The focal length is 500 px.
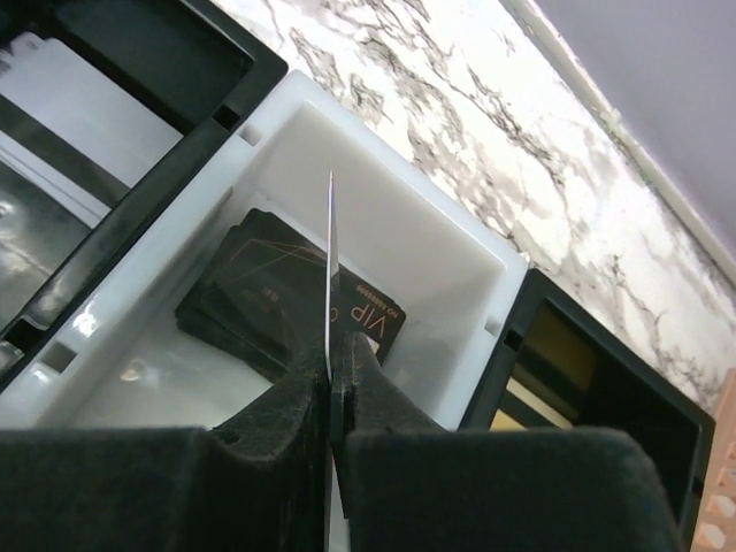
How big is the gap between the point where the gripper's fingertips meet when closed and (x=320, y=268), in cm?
9.0

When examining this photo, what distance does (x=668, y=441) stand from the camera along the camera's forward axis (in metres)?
0.232

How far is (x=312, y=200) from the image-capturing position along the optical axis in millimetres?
223

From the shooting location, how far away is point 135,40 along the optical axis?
0.213 metres

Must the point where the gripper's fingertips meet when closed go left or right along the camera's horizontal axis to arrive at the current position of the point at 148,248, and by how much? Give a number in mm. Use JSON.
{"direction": "left", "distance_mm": 55}

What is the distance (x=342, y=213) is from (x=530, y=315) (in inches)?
3.48

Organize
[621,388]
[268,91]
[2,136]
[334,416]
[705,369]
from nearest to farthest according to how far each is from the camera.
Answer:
[334,416] → [268,91] → [2,136] → [621,388] → [705,369]

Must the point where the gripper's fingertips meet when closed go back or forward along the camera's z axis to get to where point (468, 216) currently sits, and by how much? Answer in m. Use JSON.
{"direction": "forward", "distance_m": 0.048}

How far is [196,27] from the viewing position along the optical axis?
0.182 metres

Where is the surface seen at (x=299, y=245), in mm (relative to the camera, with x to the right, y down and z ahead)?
(-32, -14, 233)

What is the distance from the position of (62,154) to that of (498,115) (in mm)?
255

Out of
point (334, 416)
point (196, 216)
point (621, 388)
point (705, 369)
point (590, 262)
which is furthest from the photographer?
point (705, 369)

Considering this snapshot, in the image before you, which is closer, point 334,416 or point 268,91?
point 334,416

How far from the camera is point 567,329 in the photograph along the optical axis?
0.692 ft

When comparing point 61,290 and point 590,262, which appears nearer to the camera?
point 61,290

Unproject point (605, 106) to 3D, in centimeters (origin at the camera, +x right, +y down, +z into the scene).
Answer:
(18.4, -13.1, 38.7)

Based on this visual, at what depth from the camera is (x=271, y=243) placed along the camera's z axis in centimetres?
22.8

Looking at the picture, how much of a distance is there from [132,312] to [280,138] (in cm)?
8.2

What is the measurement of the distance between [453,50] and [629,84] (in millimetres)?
153

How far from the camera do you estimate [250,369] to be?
22.0 cm

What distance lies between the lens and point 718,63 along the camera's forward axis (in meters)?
0.339

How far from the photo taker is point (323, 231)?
241 mm

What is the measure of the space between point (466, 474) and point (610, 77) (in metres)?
0.432

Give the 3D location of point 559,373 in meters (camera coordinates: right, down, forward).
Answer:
(0.095, 0.048, 0.247)

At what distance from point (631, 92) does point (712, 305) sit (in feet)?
0.572

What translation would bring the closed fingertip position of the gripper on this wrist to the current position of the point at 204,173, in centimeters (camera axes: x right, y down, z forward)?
(-4.3, -5.2, 0.7)

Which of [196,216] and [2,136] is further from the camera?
[2,136]
